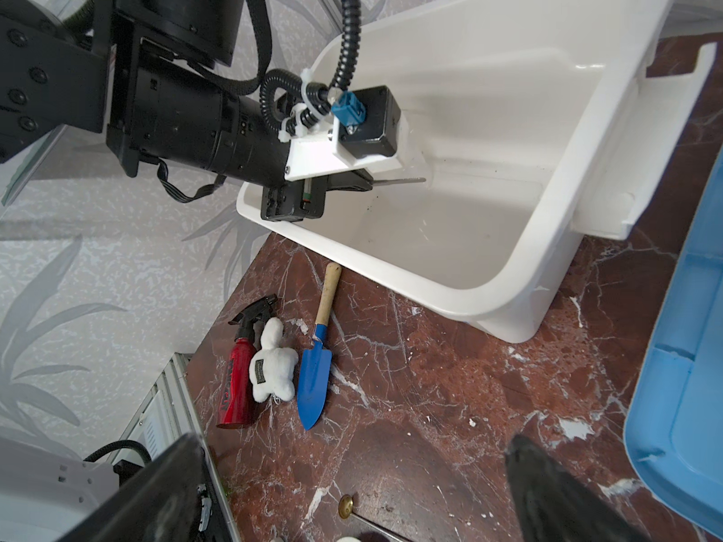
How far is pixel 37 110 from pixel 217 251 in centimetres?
50.3

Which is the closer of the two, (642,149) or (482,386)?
(642,149)

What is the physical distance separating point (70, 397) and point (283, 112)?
0.677 m

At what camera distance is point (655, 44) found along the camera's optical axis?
0.160 m

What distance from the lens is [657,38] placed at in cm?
16.0

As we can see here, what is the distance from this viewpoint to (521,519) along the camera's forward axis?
0.086m

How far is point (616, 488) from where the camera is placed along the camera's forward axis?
0.223 meters

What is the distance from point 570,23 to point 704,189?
170mm

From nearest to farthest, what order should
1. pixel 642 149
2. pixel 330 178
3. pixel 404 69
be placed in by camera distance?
pixel 642 149 < pixel 330 178 < pixel 404 69

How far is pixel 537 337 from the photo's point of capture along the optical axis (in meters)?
0.286

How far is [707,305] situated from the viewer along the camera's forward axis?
22.9 centimetres

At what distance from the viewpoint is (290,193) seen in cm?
24.4

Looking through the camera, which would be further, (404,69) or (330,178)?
(404,69)

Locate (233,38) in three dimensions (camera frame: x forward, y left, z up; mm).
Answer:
(193, 83, 139)

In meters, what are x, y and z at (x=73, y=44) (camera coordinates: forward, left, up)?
(0.144, 0.141, 0.104)

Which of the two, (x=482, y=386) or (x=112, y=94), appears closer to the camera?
(x=112, y=94)

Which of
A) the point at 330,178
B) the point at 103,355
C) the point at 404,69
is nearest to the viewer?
the point at 330,178

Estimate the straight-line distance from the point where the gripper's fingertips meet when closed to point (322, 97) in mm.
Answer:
171

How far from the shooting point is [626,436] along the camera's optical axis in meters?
0.221

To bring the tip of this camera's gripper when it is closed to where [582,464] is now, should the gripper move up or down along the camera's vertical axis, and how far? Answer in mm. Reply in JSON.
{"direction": "down", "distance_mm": 86}

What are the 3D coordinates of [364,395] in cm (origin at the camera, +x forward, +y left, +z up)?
(35.8, -0.2, -13.7)

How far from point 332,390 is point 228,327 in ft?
0.945

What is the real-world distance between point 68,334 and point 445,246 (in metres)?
0.649

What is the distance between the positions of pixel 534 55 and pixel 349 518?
1.431 feet

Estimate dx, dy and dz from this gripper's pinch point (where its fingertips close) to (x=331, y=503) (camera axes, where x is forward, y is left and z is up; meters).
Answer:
(0.235, 0.028, -0.186)

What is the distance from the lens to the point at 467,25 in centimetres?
26.7

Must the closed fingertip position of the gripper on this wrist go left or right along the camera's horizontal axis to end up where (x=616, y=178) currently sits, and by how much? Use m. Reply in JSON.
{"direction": "right", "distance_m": 0.131}
